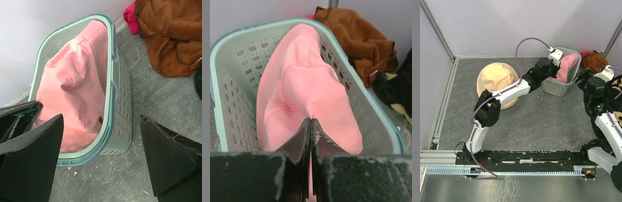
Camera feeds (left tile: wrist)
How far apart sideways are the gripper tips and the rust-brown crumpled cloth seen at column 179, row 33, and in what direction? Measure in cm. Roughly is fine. right 17
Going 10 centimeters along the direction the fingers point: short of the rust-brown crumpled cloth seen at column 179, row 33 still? yes
